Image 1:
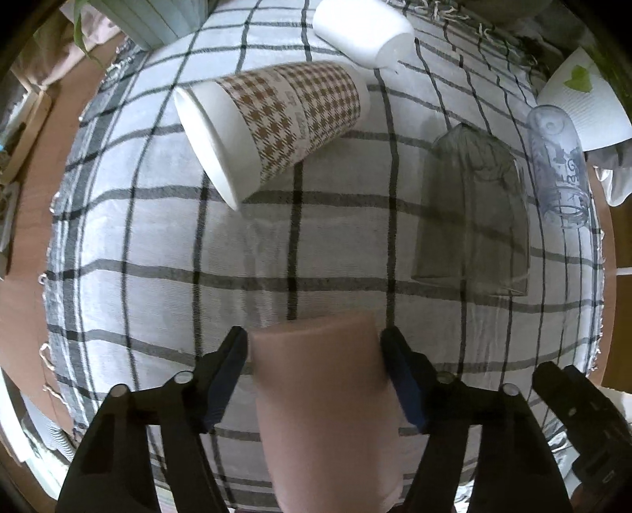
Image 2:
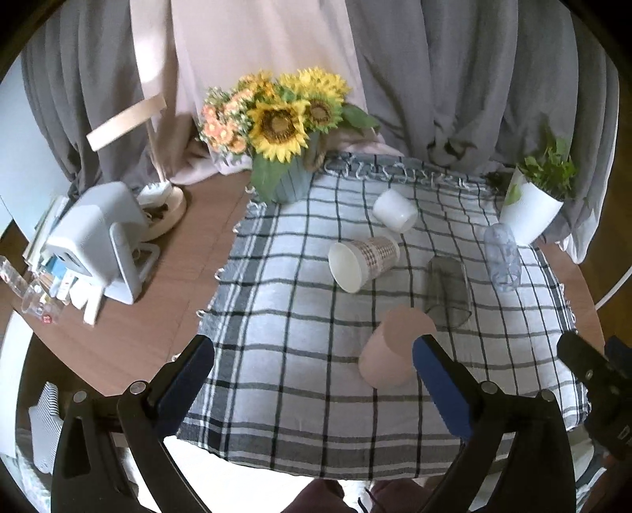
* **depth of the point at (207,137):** 0.30 m.
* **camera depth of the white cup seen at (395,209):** 0.40 m.
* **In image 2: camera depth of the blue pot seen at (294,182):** 0.45 m.
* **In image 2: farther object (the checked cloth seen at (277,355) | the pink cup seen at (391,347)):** The checked cloth.
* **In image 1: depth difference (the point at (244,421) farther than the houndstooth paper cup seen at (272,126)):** 0.05 m.
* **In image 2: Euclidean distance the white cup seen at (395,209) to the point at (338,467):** 0.40 m.
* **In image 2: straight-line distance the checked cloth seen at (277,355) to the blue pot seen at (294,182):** 0.32 m.
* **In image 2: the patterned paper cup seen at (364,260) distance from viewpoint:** 0.31 m.
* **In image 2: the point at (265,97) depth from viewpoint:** 0.28 m.
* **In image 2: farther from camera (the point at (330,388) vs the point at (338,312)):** The point at (338,312).
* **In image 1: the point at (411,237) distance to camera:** 0.15 m.
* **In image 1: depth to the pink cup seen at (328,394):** 0.09 m.
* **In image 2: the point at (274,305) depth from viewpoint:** 0.35 m.
